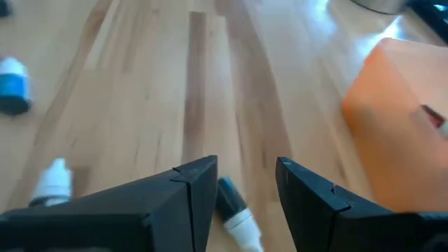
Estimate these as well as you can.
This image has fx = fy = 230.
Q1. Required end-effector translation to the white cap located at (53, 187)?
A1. 10.5 centimeters left, 1.8 centimeters down, 0.7 centimeters forward

